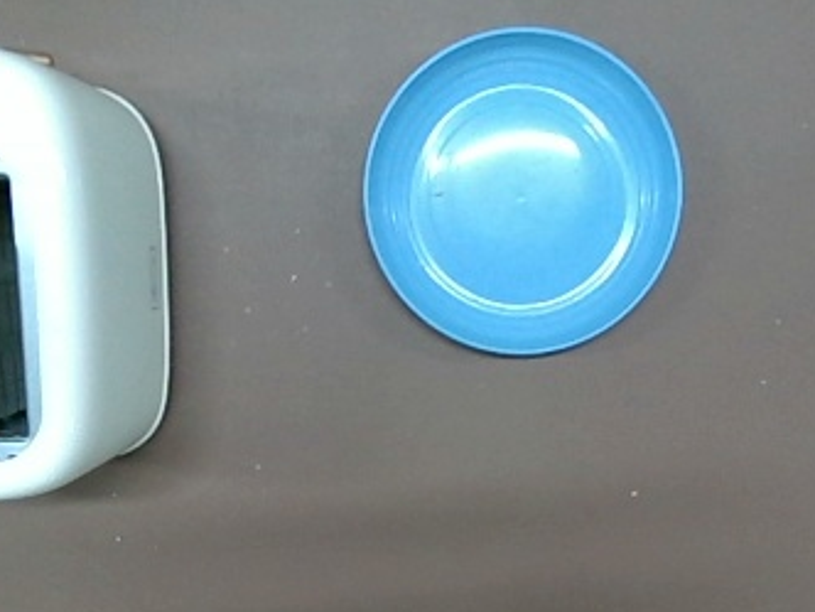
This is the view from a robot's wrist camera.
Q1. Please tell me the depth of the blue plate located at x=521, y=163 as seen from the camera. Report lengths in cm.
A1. 60.5

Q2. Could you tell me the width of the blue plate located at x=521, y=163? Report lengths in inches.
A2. 7.8

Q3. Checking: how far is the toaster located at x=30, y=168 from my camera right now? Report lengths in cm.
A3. 45.1

